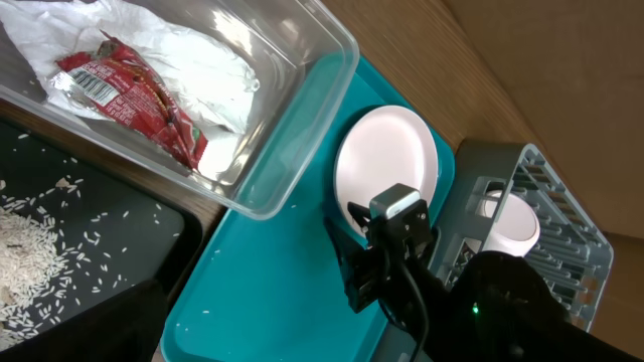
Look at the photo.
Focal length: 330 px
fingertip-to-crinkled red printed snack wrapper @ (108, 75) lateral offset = Left by 0.159 metres
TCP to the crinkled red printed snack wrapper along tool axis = 0.179 metres
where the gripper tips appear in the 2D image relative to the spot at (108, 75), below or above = Below
